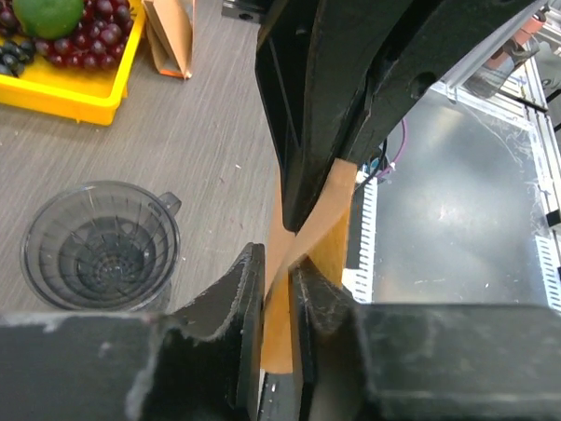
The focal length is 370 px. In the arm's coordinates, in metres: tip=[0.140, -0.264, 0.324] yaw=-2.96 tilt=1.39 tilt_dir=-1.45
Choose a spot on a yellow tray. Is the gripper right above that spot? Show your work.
Yellow tray: at (80, 95)
Going straight down, the gripper lands at: (195, 349)
Offset right in the picture ≈ -0.171 m
Offset up in the picture ≈ 0.269 m
Picture right, in the arm's axes = (cos(yaw), sin(yaw)) = (cos(-2.96), sin(-2.96)) = (-0.984, -0.181)
Picture up, in the arm's axes = (-sin(yaw), cos(yaw)) = (0.181, -0.984)
Move = offset right × picture right + offset up × picture up = -0.171 × (-0.984, -0.181) + 0.269 × (0.181, -0.984) = (0.217, -0.234) m
Target = tip + move = (0.140, -0.264) + (0.217, -0.234) = (0.357, -0.498) m
Distance to move = √(0.217² + (-0.234)²) = 0.319 m
Lined up (within 0.02 m)? 0.319 ≥ 0.02, so no
